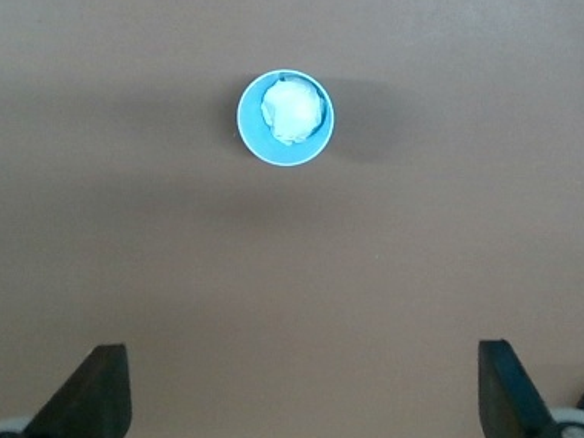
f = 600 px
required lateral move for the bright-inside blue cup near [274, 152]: Left.
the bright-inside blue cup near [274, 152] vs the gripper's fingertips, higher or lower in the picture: Higher.
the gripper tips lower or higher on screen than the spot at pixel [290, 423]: Higher.
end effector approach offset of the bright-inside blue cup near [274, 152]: 35.9 centimetres.
